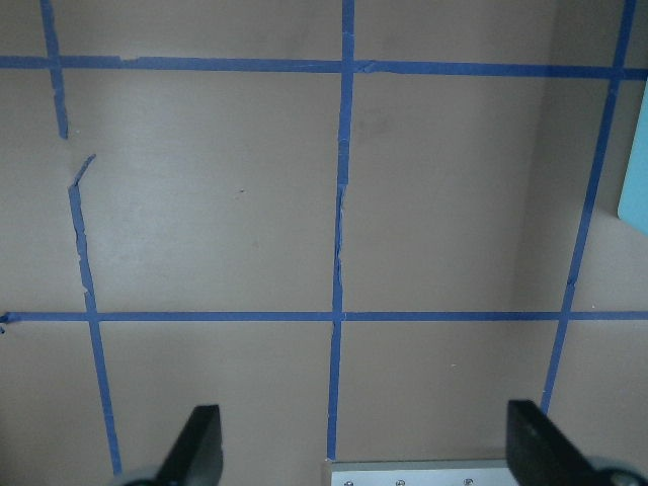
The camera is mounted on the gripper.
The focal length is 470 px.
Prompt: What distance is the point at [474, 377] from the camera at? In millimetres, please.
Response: Approx. 516 millimetres.

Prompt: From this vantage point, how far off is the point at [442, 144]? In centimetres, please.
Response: Approx. 42.9 centimetres.

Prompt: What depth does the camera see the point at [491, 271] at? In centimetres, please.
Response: Approx. 47.4 centimetres.

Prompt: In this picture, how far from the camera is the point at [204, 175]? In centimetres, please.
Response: Approx. 43.1 centimetres.

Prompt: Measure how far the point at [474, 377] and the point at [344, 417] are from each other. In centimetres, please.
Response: Approx. 15.0 centimetres.

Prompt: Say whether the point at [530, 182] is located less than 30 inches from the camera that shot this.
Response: Yes.

